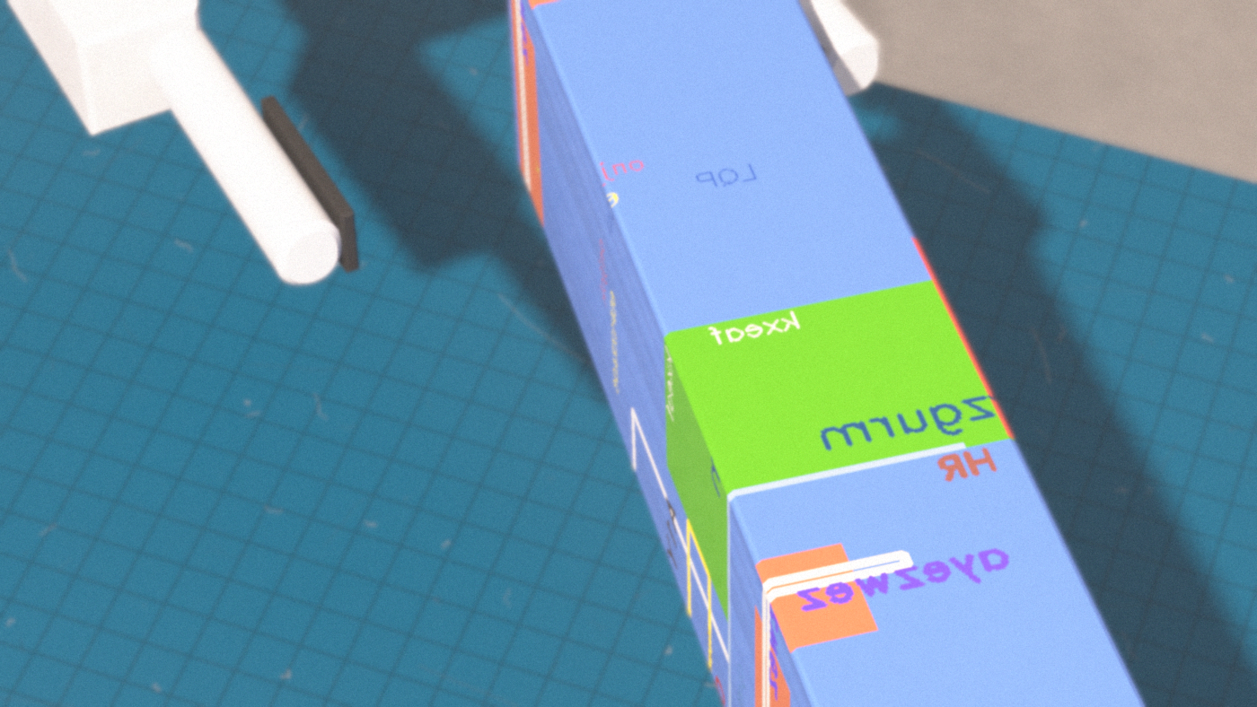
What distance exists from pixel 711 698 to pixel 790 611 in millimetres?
291

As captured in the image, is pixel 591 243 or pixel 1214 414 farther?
pixel 1214 414

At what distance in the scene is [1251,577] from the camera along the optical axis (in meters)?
0.769

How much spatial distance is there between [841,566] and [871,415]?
28mm

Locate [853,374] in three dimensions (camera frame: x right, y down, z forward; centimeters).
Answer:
(3.1, 0.3, 49.2)

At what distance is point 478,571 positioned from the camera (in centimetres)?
76.7

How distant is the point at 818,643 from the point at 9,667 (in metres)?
0.333

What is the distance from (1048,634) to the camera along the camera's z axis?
1.498ft

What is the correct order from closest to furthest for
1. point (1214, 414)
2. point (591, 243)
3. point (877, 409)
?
point (877, 409) < point (591, 243) < point (1214, 414)

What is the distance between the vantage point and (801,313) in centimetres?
50.1

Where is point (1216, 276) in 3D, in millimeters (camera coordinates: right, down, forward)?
(134, -17, 820)

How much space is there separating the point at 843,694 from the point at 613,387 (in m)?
0.109

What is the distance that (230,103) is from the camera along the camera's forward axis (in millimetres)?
564

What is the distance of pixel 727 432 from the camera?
1.589 ft

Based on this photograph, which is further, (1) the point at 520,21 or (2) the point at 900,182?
(2) the point at 900,182

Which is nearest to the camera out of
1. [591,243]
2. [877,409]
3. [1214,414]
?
[877,409]

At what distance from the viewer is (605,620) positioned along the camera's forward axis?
76.0 centimetres

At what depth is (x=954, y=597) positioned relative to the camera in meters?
0.462

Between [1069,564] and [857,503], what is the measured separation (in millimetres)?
29

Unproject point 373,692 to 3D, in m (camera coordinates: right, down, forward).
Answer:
(-0.053, 0.070, 0.748)

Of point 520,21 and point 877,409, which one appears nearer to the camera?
point 877,409

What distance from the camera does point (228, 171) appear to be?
0.557 metres

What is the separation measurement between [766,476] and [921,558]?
25 millimetres
